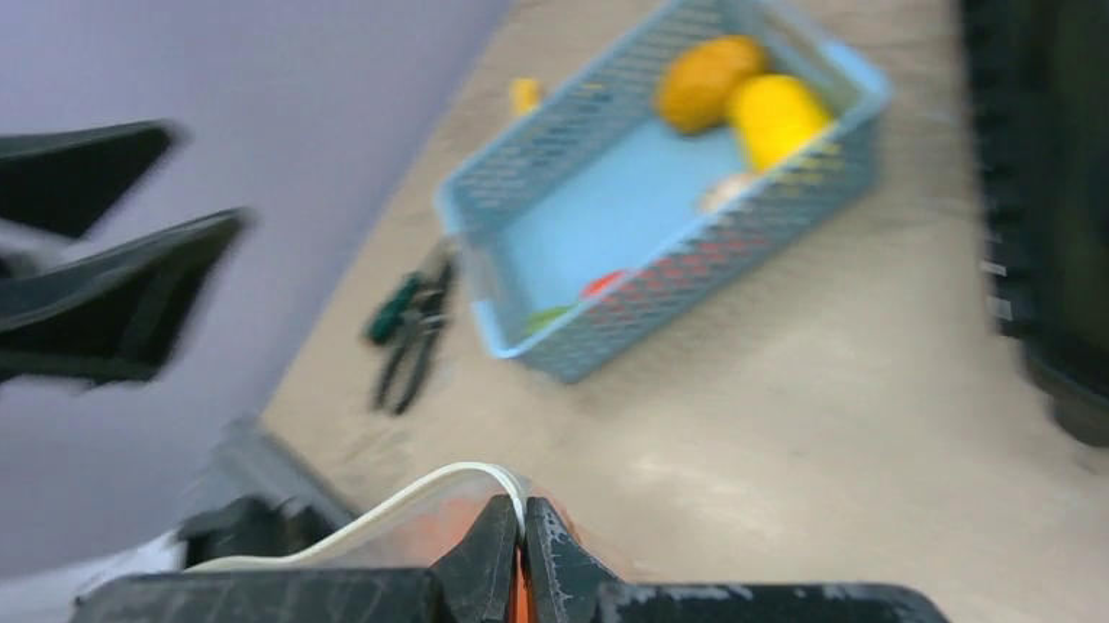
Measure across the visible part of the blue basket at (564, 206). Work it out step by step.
Physical size ≈ 29.6 cm
Opposite edges: (470, 292), (847, 47)
Size in pixels = sqrt((847 - 470)^2 + (292 - 47)^2) = 450 px
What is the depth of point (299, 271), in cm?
73.4
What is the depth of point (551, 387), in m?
0.512
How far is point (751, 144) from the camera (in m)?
0.444
